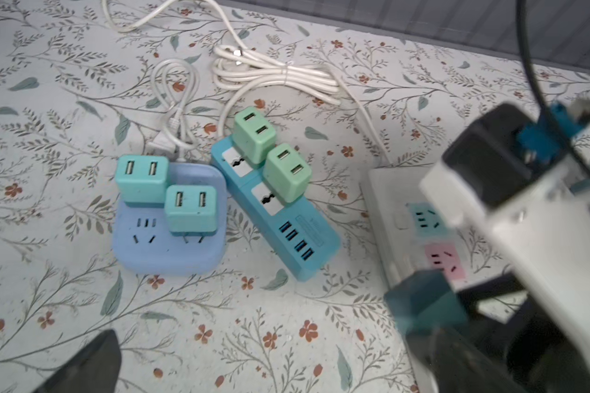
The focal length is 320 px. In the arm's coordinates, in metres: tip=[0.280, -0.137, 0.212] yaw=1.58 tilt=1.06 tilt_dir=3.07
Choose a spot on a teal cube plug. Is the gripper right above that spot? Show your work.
Teal cube plug: pixel (286, 170)
Spot straight below the gripper: (235, 378)
Error right in the picture ≈ 0.031 m
Error up in the picture ≈ 0.142 m
Picture right, in the arm's axes = (cos(yaw), sin(yaw)) = (cos(1.58), sin(1.58)) = (-0.009, 1.000)
Picture up, in the arm's axes = (-sin(yaw), cos(yaw)) = (-1.000, -0.009)
Move = error right × picture right + error up × picture up = 0.031 × (-0.009, 1.000) + 0.142 × (-1.000, -0.009) = (-0.142, 0.030) m
Target = tip + move = (0.280, -0.137) + (-0.142, 0.030) = (0.138, -0.107) m
Distance to move = √((-0.142)² + 0.030²) = 0.145 m
Lined up (within 0.02 m)? 0.145 ≥ 0.02, so no
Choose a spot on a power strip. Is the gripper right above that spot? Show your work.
Power strip: pixel (292, 226)
Spot straight below the gripper: (235, 378)
Error right in the picture ≈ 0.045 m
Error up in the picture ≈ 0.114 m
Picture right, in the arm's axes = (cos(yaw), sin(yaw)) = (cos(1.58), sin(1.58)) = (-0.009, 1.000)
Picture up, in the arm's axes = (-sin(yaw), cos(yaw)) = (-1.000, -0.009)
Move = error right × picture right + error up × picture up = 0.045 × (-0.009, 1.000) + 0.114 × (-1.000, -0.009) = (-0.114, 0.044) m
Target = tip + move = (0.280, -0.137) + (-0.114, 0.044) = (0.166, -0.093) m
Distance to move = √((-0.114)² + 0.044²) = 0.122 m
Lined up (within 0.02 m)? 0.122 ≥ 0.02, so no
